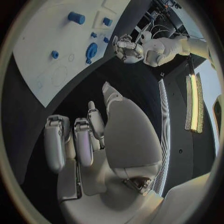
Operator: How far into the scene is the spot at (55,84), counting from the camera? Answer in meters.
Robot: That's 0.159 meters.
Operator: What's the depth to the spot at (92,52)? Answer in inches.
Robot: I'd estimate 8.5 inches.
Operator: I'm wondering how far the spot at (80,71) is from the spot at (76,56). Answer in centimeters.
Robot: Straight line: 9.3 centimeters.
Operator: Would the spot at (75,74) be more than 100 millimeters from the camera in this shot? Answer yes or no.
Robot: yes
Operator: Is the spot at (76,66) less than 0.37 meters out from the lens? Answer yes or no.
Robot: yes
